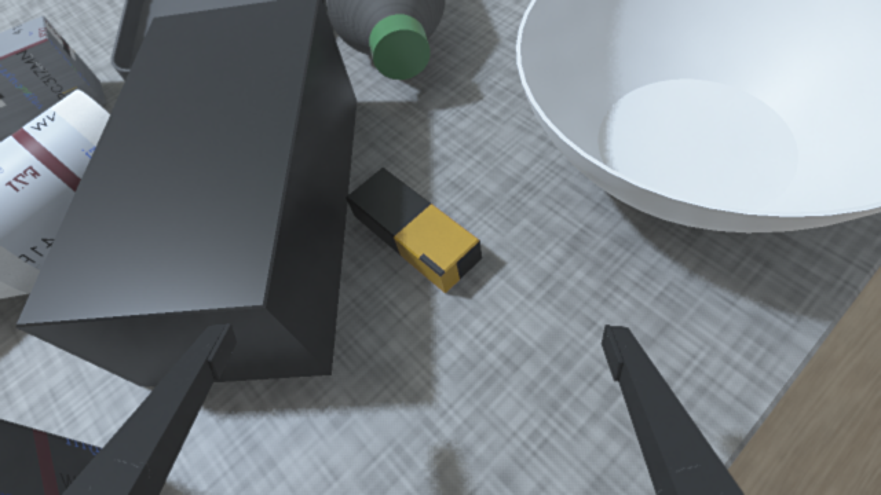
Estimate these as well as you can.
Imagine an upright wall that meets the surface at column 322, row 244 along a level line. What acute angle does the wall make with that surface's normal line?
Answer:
90 degrees
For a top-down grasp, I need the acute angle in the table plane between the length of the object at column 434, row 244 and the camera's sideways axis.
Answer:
45 degrees
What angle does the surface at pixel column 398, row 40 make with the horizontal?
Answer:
90 degrees
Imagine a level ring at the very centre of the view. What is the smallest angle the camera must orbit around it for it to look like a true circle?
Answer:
33 degrees
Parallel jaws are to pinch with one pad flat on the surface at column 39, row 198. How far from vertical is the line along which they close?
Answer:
54 degrees
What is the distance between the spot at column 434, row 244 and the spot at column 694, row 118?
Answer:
0.147 m
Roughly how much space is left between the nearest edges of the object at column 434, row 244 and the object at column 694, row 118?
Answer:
0.049 m
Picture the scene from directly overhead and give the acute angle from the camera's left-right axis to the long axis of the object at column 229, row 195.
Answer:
89 degrees
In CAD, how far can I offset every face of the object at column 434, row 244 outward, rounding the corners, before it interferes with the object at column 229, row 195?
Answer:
0.004 m
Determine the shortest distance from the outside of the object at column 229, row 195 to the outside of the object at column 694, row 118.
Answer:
0.087 m
